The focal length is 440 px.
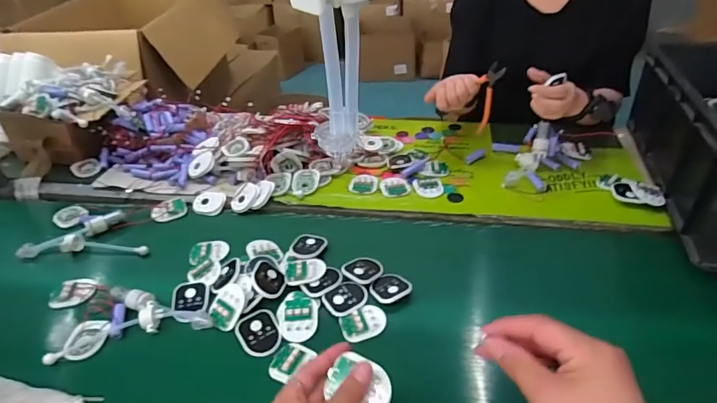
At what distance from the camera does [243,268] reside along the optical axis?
63.5cm

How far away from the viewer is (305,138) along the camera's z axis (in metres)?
0.869

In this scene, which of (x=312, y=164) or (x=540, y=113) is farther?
(x=312, y=164)

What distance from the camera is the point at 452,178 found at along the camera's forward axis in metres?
0.809

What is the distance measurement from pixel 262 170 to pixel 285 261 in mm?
239

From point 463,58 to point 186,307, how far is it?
845 millimetres

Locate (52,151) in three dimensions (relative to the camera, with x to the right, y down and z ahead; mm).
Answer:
(-655, -107, 933)

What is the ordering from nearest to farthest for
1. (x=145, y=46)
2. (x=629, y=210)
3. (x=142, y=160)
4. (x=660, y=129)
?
(x=629, y=210), (x=660, y=129), (x=142, y=160), (x=145, y=46)

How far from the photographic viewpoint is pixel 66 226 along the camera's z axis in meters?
0.801

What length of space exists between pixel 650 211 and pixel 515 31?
19.14 inches

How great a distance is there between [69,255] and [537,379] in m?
0.765

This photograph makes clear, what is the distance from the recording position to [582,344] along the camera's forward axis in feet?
0.983

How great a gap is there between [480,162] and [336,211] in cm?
31.5

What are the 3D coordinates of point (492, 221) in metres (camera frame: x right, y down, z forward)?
(0.221, 0.033, 0.718)

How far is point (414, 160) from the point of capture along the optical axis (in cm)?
85.4

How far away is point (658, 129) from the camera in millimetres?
802

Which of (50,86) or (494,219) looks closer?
(494,219)

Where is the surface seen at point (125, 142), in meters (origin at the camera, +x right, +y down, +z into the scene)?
(-0.488, -0.123, 0.914)

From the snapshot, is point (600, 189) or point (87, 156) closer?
point (600, 189)

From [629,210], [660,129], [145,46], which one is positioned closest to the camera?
[629,210]

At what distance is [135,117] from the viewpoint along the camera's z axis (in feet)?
3.043

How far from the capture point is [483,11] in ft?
3.279

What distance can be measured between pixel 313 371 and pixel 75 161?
838 millimetres
